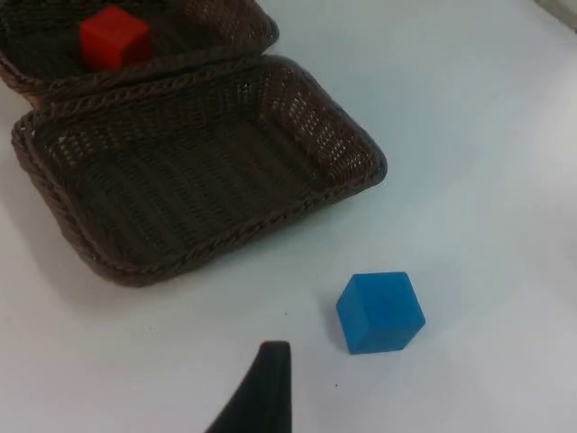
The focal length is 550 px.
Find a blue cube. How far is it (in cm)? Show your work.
Location: (381, 317)
Edge pixels: (341, 323), (417, 300)
Size in pixels = sqrt((417 - 341)^2 + (323 - 300)^2) = 79 px
Real size: about 6.6 cm
Depth = focal length * real size / size in pixels = 550 * 6.6 / 79 = 45.9 cm
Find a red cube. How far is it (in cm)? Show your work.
Location: (114, 38)
Edge pixels: (80, 42), (150, 32)
Size in pixels = sqrt((150 - 80)^2 + (42 - 32)^2) = 71 px
Real size: about 6.8 cm
Depth = focal length * real size / size in pixels = 550 * 6.8 / 71 = 52.7 cm
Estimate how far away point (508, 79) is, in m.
0.80
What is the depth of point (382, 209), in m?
0.57
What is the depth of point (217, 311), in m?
0.46
